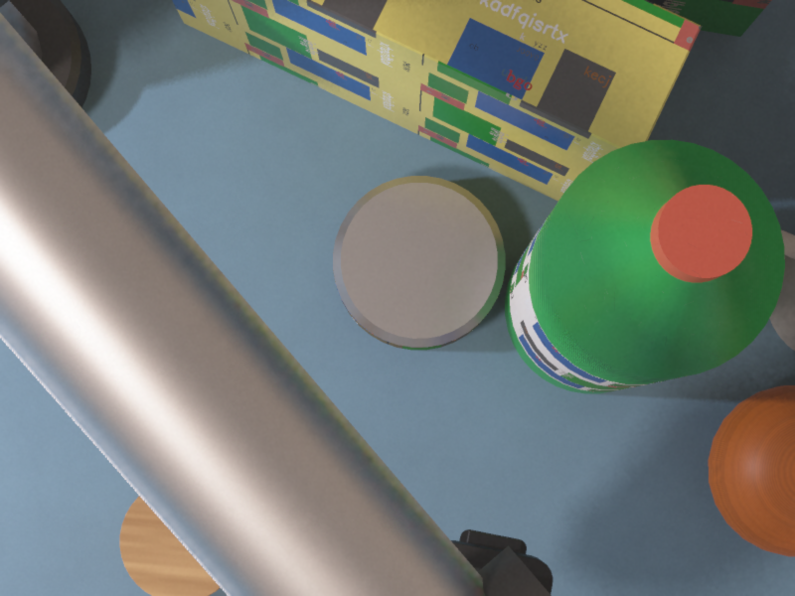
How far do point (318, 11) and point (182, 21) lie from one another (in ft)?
0.616

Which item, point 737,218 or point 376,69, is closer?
point 737,218

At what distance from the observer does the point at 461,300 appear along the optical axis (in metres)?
0.791

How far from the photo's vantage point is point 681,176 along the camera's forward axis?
1.835 feet

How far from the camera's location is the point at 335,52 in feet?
2.402

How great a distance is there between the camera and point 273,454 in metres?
0.391

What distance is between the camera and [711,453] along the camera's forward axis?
783mm

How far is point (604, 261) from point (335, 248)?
0.842 feet

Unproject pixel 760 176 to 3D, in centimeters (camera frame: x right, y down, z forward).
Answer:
(18.6, -6.2, 83.1)

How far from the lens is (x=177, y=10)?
2.665 feet

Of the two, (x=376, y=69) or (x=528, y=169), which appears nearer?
(x=376, y=69)

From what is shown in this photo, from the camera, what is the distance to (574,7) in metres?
0.660

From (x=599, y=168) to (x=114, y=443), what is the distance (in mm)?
255

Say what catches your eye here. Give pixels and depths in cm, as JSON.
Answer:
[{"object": "bottle", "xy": [646, 270], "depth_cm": 54.3}]

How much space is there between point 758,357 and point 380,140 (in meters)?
0.222

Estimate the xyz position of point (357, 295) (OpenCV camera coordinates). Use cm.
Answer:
(-2.0, -0.1, 79.1)

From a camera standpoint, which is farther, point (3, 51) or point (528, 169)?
point (528, 169)

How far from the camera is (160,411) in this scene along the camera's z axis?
1.268ft
